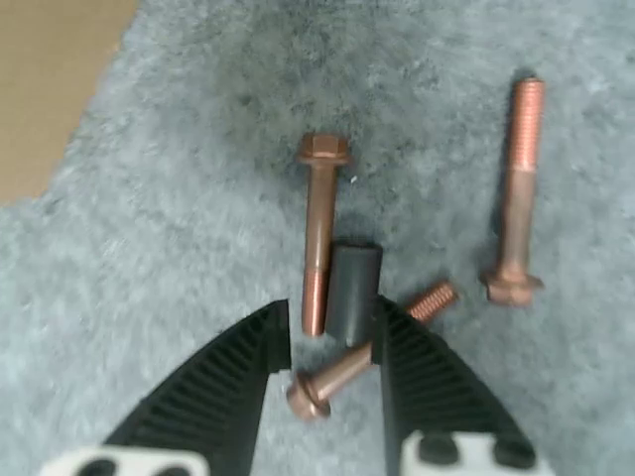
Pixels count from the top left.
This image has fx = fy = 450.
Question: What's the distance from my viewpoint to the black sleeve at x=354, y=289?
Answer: It's roughly 15.4 centimetres from the lens.

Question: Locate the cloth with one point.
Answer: I can't spot any cloth.

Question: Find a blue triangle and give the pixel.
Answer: I don't see the blue triangle anywhere in the frame.

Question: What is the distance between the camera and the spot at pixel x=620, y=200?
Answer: It's about 15.7 centimetres away.

